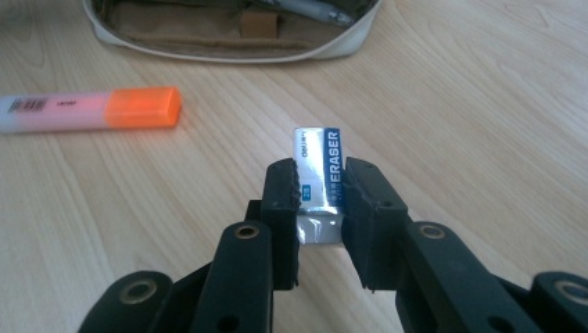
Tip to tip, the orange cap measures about 4 centimeters.
